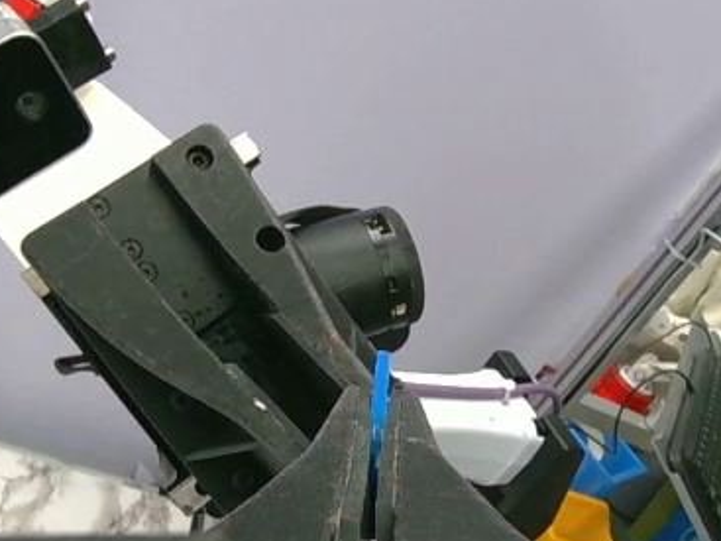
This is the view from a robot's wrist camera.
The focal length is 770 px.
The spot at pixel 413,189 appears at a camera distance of 73.0 centimeters.
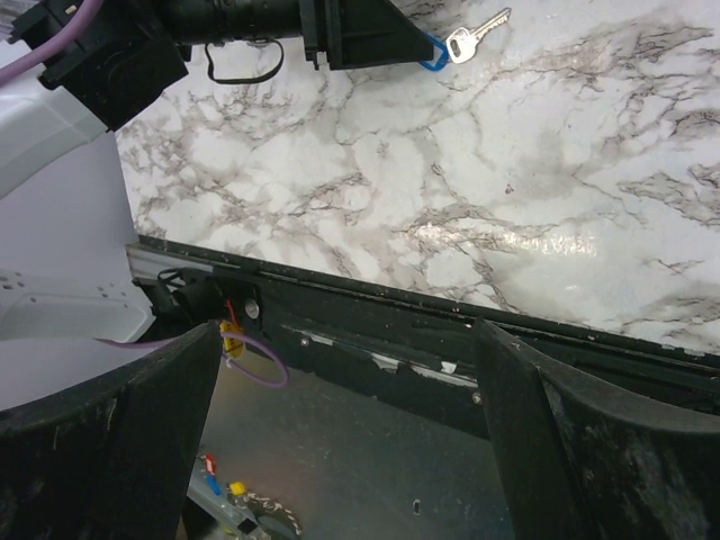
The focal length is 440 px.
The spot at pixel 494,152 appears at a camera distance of 36.5 centimeters.
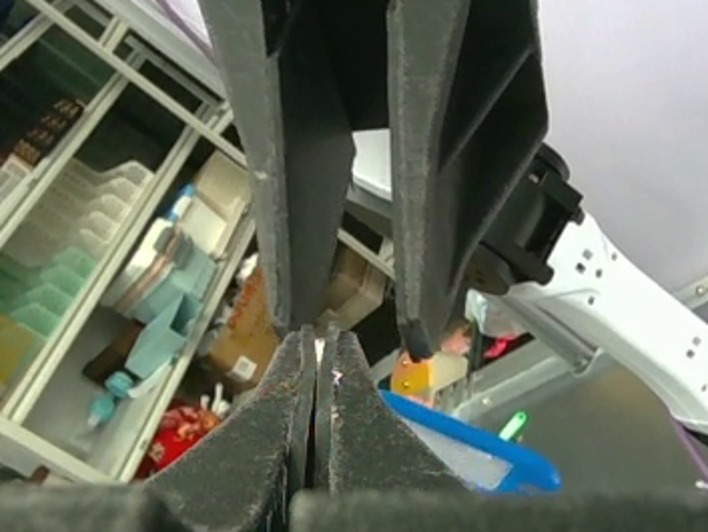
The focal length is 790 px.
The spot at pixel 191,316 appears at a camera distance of 236.8 centimeters.
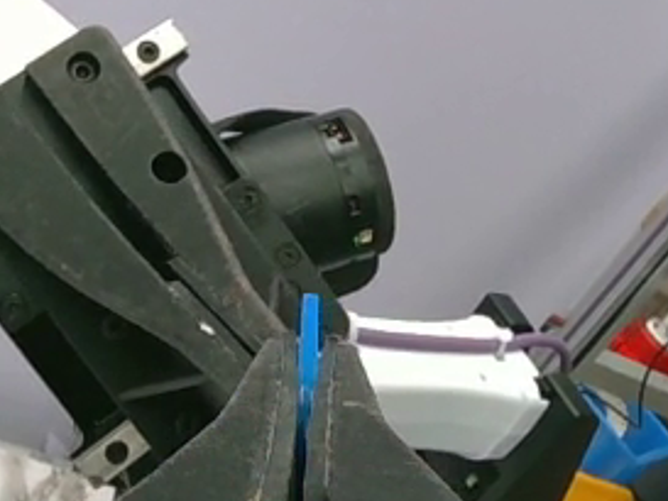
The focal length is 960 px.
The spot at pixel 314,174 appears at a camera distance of 33.4 centimeters.
